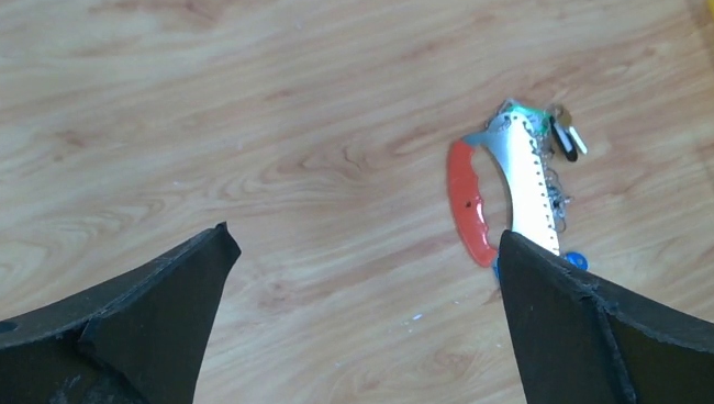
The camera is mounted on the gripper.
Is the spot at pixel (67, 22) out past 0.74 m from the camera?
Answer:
No
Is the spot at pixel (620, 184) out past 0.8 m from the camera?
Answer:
No
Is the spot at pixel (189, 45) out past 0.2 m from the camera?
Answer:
Yes
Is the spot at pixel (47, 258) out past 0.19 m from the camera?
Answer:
Yes
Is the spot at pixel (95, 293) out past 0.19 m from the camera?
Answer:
No
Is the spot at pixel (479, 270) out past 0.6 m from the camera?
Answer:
No
